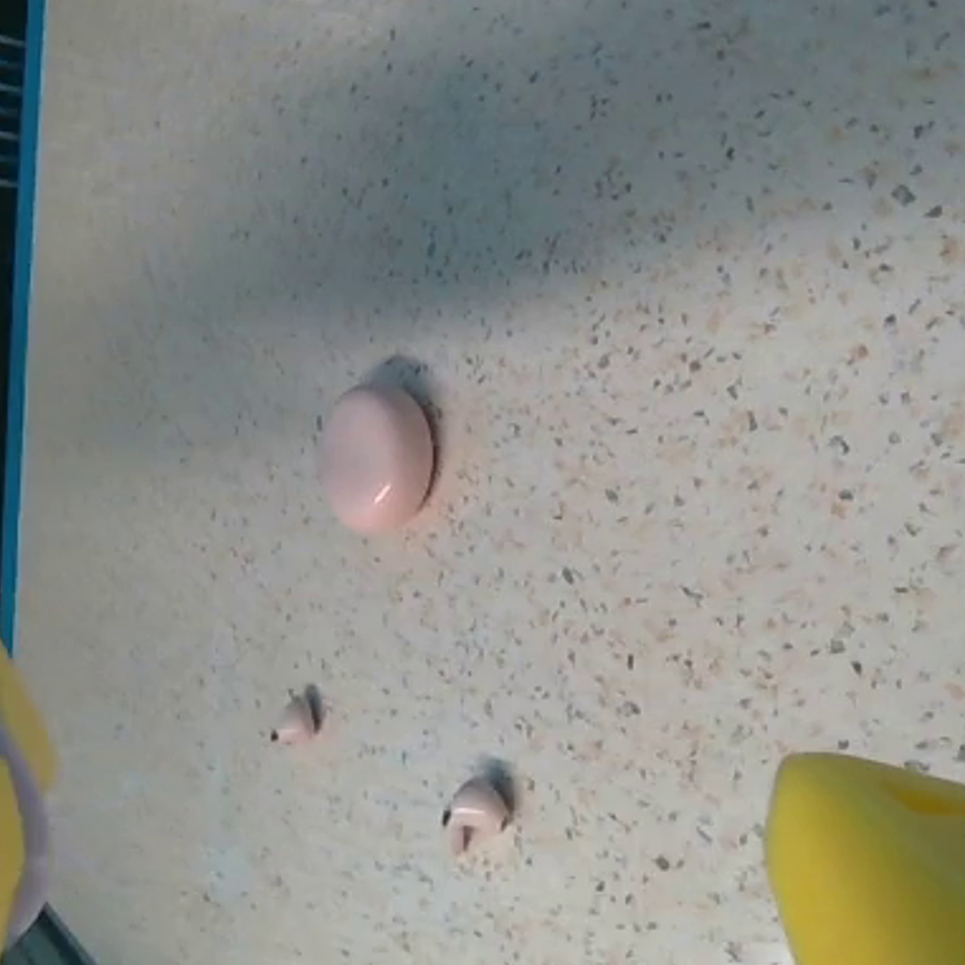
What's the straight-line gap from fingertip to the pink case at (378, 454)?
about 22.1 cm
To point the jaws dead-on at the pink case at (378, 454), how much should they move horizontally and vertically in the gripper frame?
0.2 cm left, 7.1 cm down
